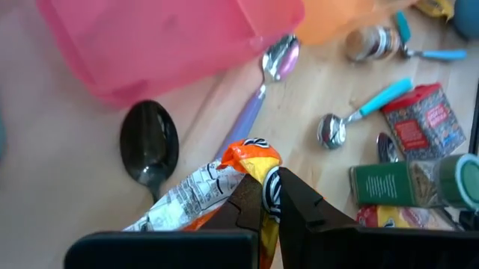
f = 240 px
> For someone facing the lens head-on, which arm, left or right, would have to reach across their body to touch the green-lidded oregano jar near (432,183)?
right
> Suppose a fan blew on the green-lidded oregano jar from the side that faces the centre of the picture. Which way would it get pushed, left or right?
right
